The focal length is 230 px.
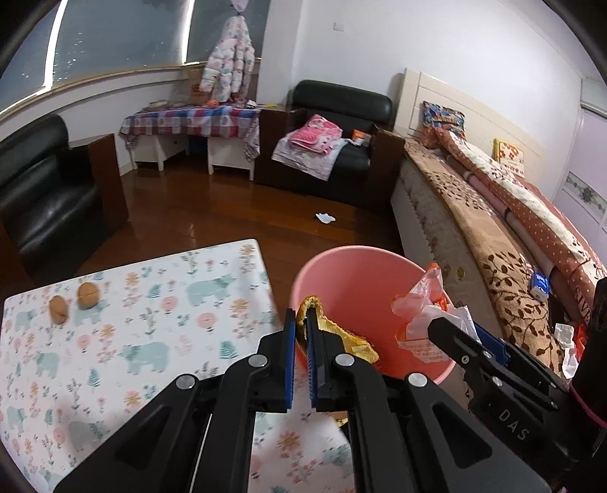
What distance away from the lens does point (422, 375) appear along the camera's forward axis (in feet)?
0.21

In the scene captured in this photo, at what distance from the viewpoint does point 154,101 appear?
60.49 inches

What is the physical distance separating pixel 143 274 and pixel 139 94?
2185 millimetres

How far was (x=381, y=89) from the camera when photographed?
4.955ft

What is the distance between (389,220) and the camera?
1440mm

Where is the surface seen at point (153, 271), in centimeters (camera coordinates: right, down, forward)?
(-20.6, 2.0, 27.9)

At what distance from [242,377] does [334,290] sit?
29.5cm

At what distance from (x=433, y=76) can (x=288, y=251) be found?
1.86m

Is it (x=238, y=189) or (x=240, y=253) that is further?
(x=238, y=189)

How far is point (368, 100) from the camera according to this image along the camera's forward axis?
1.48 m

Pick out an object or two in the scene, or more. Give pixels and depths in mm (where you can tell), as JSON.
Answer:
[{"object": "floral bear cloth", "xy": [151, 303], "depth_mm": 251}, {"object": "bag", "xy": [428, 303], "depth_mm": 147}, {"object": "yellow-brown fruit peel", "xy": [341, 333]}, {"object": "bed", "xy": [493, 242], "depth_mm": 481}, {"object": "pink bin", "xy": [364, 272], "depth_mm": 354}]

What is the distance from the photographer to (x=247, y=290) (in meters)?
0.29

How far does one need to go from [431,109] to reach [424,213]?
3.851ft

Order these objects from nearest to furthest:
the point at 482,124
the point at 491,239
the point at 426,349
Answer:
the point at 426,349 < the point at 491,239 < the point at 482,124

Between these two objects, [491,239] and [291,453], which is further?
[491,239]

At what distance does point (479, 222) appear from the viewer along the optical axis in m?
0.56

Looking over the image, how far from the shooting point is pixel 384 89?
4.944 feet

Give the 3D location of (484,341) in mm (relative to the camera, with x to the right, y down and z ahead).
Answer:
(136, 62, 126)
